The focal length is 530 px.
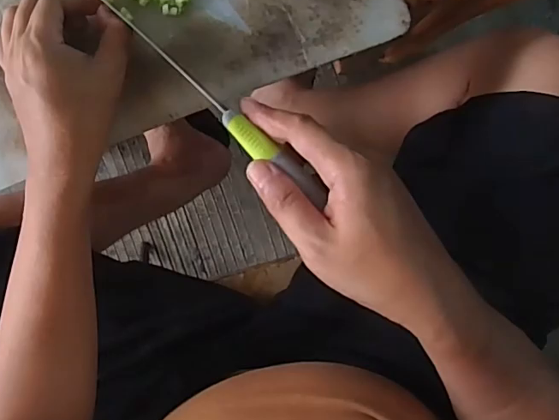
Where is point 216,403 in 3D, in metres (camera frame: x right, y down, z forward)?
(-0.040, 0.138, 0.360)

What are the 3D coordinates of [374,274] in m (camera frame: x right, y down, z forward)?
(0.053, 0.034, 0.282)

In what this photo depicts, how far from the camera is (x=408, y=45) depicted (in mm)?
812

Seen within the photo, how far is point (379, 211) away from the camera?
0.282 metres

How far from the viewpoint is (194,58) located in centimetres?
36.3

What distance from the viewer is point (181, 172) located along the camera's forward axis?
71.0cm

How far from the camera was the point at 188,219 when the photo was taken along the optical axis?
98.1 centimetres

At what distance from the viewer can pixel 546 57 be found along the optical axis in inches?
15.87

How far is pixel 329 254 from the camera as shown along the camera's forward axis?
0.286 meters

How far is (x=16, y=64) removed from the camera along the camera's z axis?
0.306 m

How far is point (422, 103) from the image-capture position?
1.686 ft
